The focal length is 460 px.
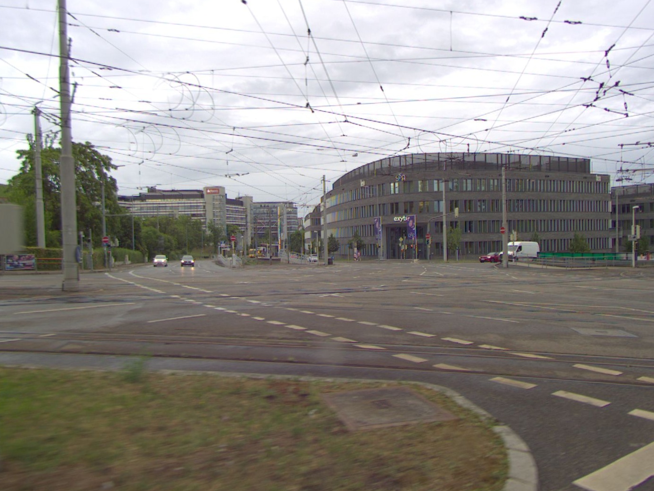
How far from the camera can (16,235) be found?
255 centimetres

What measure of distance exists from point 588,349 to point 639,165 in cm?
2402

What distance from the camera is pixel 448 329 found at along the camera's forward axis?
28.6ft

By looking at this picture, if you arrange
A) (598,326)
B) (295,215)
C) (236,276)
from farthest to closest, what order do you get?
(295,215), (236,276), (598,326)

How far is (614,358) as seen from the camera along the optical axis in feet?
22.4

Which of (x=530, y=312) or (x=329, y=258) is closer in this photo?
(x=530, y=312)

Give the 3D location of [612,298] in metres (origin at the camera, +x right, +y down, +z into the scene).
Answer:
(8.70, 1.55, 14.95)

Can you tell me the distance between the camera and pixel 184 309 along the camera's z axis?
10.7m

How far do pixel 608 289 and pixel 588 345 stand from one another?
11406 mm

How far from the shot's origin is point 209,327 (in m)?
8.43

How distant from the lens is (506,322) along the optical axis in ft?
31.9

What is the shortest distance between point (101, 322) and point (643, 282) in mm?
21089

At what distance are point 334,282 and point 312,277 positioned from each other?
324 centimetres

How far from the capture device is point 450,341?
7.64 m

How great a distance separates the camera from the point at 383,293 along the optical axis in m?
15.1

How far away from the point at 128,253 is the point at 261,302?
6468 cm

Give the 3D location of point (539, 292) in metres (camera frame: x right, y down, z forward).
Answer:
(7.06, 1.53, 16.12)

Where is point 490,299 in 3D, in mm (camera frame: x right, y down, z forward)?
(4722, 1525, 13887)

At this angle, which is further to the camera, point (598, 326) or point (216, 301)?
point (216, 301)

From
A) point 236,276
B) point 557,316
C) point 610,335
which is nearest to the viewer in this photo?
point 610,335

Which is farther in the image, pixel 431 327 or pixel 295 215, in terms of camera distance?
pixel 295 215

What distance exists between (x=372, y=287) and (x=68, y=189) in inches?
443

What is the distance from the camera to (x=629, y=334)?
870cm
